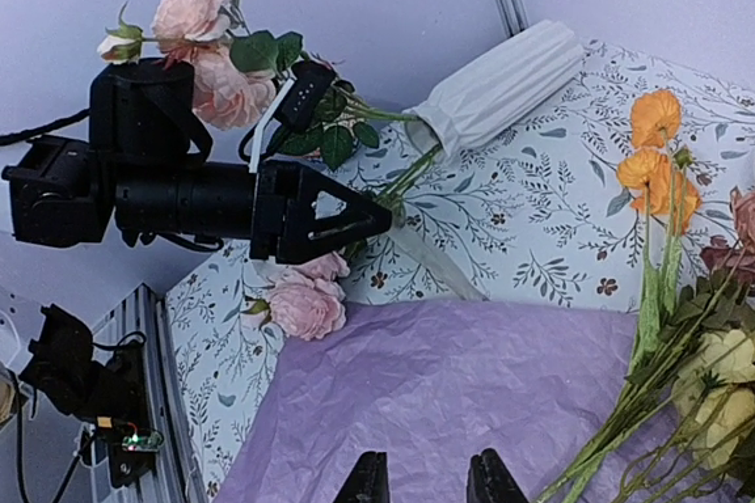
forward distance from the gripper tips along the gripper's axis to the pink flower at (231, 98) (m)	0.228
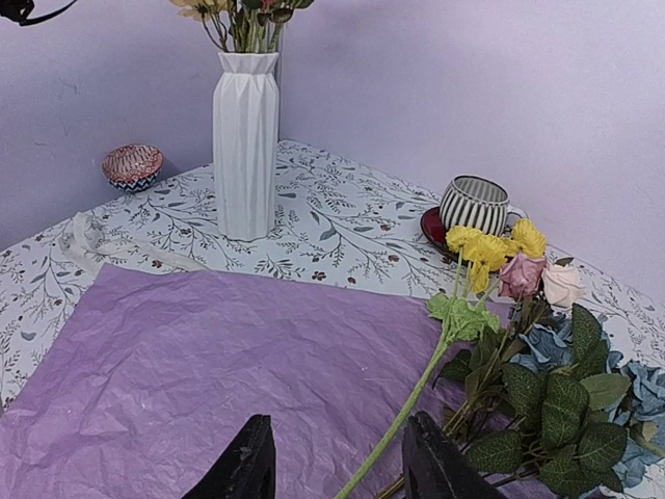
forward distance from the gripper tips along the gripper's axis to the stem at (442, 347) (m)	0.176
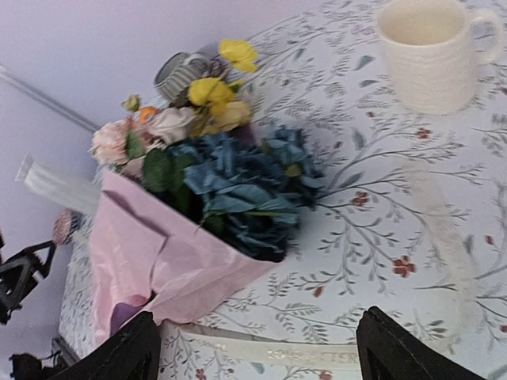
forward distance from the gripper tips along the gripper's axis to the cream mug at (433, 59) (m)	0.127
